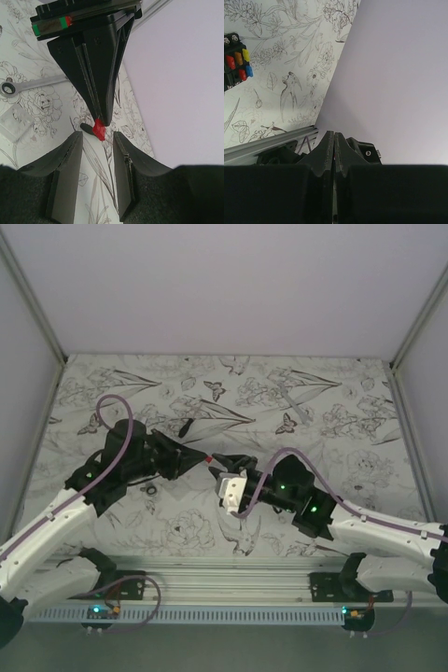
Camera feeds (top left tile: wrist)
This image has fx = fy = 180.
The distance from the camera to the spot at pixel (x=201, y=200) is 0.032 meters.
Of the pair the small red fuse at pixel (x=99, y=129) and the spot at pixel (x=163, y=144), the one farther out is the spot at pixel (x=163, y=144).
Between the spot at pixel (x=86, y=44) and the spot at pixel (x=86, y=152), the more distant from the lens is the spot at pixel (x=86, y=152).
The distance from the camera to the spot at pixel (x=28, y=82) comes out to 0.402 meters.
